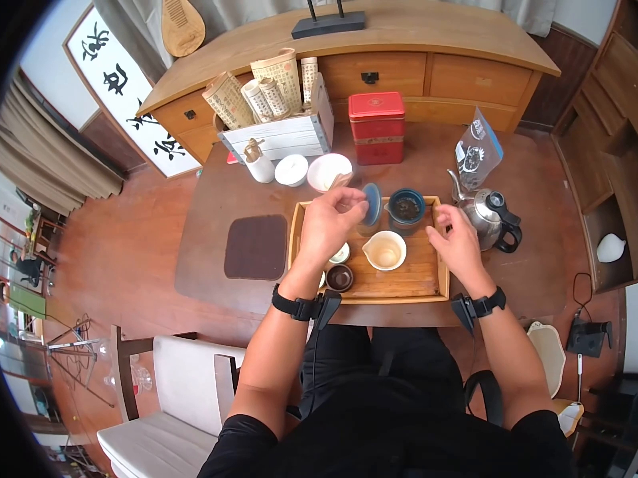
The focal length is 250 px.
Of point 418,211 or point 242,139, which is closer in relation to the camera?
point 418,211

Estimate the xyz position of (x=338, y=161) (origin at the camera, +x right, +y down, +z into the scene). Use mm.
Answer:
(47, -202, 621)

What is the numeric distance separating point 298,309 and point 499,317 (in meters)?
0.33

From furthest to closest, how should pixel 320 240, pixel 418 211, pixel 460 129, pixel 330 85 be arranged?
1. pixel 330 85
2. pixel 460 129
3. pixel 418 211
4. pixel 320 240

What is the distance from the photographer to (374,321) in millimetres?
544

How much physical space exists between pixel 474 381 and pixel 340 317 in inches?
15.64

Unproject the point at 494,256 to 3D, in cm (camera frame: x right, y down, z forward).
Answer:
(42.1, 4.5, 48.3)

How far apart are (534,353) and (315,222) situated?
0.42 meters

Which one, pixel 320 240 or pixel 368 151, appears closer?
pixel 320 240

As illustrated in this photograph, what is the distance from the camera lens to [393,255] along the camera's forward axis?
53.0cm

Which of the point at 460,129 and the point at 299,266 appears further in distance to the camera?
the point at 460,129

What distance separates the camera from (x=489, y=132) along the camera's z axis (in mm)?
403

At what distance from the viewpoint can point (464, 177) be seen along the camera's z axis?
1.780 feet

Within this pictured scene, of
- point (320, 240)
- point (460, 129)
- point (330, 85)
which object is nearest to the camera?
point (320, 240)

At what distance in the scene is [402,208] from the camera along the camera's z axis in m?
0.49

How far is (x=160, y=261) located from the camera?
1560mm

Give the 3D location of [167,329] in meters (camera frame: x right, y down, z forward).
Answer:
(-1.021, 0.588, 1.322)

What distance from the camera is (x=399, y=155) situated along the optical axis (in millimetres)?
601

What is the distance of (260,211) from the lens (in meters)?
0.68

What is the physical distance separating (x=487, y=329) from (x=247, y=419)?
0.40m

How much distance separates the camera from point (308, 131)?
1.928 feet

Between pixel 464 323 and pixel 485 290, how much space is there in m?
0.09

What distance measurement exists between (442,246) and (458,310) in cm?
12.6
